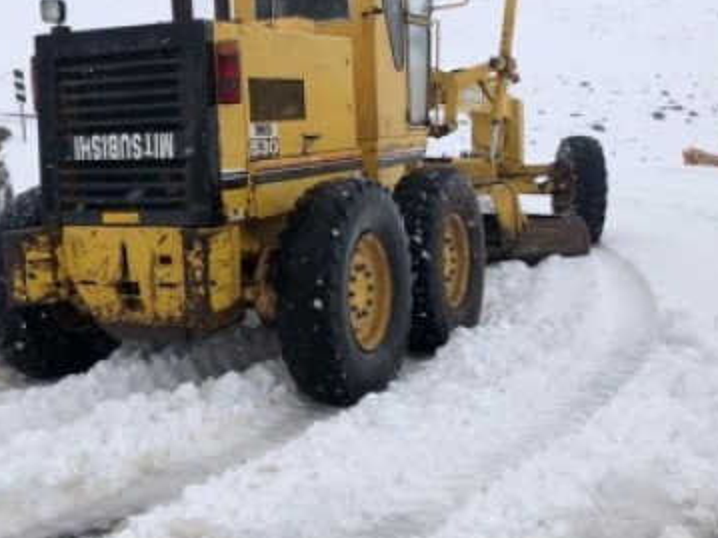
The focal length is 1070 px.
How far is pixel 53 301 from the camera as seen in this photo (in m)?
5.45

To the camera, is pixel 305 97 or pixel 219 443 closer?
pixel 219 443

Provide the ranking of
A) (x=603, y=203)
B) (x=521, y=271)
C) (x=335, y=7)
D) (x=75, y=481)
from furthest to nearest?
1. (x=603, y=203)
2. (x=521, y=271)
3. (x=335, y=7)
4. (x=75, y=481)

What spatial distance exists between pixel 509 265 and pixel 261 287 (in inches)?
151

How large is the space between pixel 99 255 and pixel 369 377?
1482mm

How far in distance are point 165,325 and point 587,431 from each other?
2043mm

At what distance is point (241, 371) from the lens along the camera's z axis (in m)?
5.95

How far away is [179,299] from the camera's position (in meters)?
5.08

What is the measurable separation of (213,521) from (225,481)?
411 mm

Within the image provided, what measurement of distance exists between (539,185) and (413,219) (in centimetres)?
413

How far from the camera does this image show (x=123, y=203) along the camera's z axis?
17.2 feet

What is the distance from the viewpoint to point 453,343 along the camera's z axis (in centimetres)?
614

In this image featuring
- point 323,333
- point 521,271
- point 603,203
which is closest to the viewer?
point 323,333

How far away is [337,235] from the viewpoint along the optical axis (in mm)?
5138

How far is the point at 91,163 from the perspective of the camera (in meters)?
5.34

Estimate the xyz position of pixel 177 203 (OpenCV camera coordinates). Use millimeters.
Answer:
(-886, -322, 5142)

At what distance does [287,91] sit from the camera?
5.56 meters

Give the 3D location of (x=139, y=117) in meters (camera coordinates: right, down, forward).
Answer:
(-1.09, -0.75, 5.20)

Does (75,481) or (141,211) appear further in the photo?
(141,211)

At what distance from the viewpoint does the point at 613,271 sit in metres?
8.72

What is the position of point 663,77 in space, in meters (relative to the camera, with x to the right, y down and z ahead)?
(8.63, -5.48, 31.11)

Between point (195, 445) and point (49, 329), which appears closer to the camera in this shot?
point (195, 445)

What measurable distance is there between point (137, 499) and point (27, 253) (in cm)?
174
